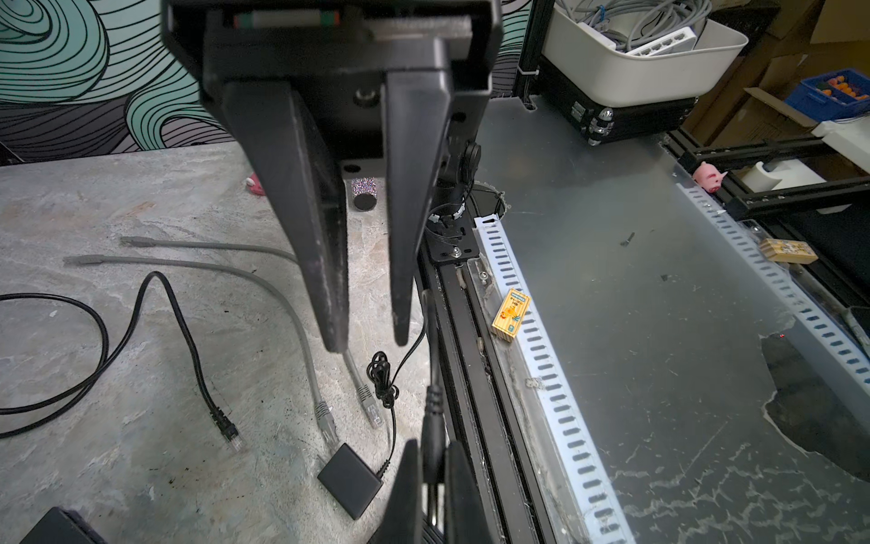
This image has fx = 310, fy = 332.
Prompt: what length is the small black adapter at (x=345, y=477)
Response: roughly 5.0 cm

